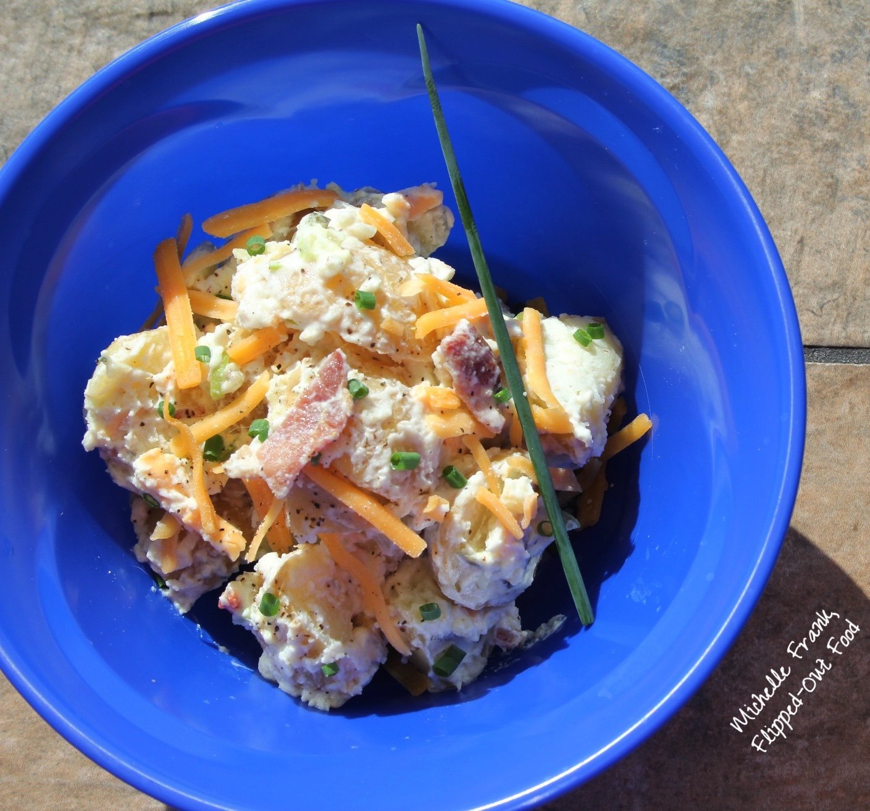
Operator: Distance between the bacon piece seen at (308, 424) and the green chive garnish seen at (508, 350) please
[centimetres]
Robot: 4.1
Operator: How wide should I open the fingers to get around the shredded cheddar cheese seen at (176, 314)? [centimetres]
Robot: 0.5
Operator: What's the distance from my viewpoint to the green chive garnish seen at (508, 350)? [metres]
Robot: 0.237
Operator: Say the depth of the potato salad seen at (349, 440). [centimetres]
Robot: 23.1
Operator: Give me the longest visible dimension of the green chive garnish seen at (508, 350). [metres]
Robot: 0.120
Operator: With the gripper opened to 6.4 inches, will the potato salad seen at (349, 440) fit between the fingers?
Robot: Yes
